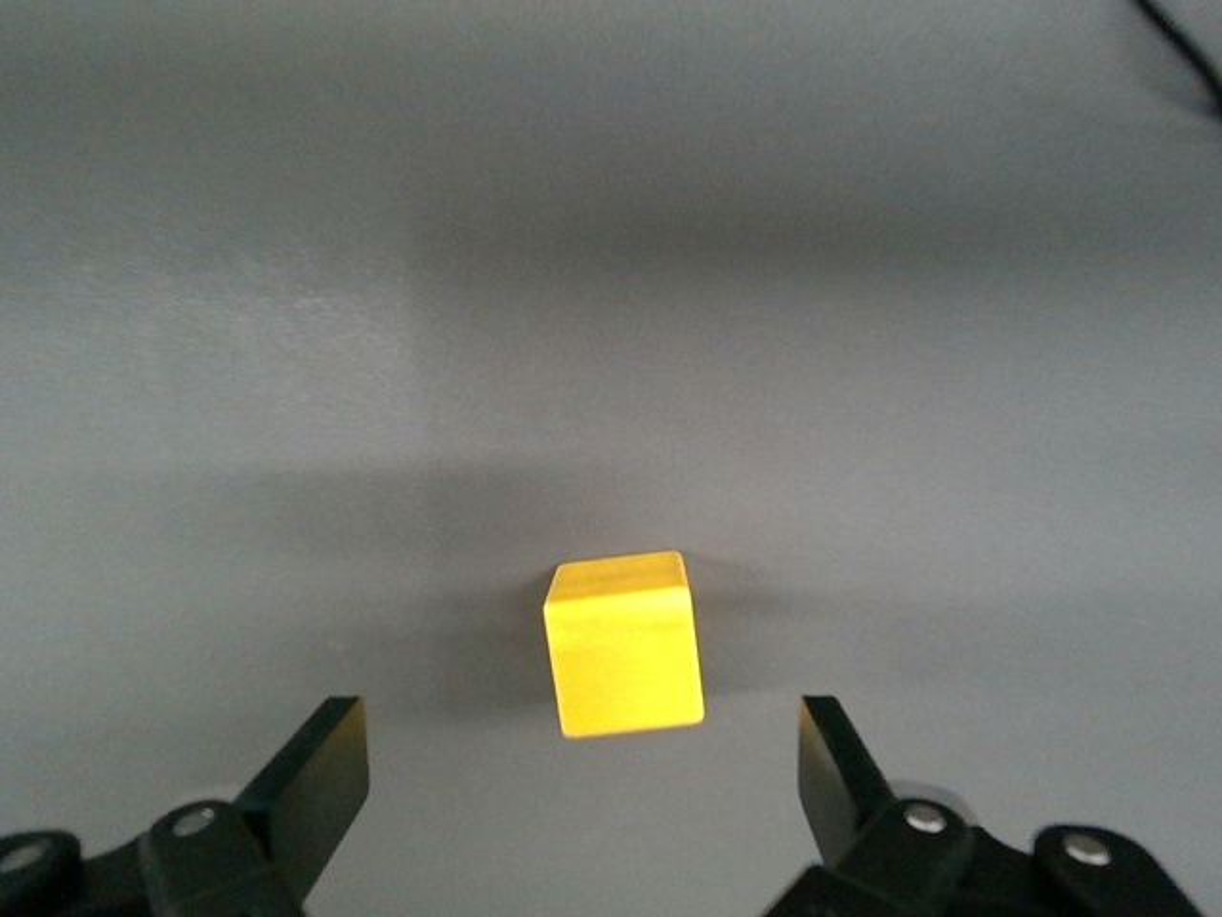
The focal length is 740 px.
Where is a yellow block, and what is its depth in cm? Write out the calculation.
Position in the image: (617, 612)
Edge pixels: (550, 652), (694, 635)
Size in pixels = √((694 - 550)² + (652 - 635)²) = 145 px
Physical size ≈ 4.9 cm
Depth = focal length · physical size / size in pixels = 740 · 4.9 / 145 = 25.0 cm
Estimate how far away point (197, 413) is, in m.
0.290
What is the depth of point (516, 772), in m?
0.310
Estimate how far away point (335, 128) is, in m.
0.275
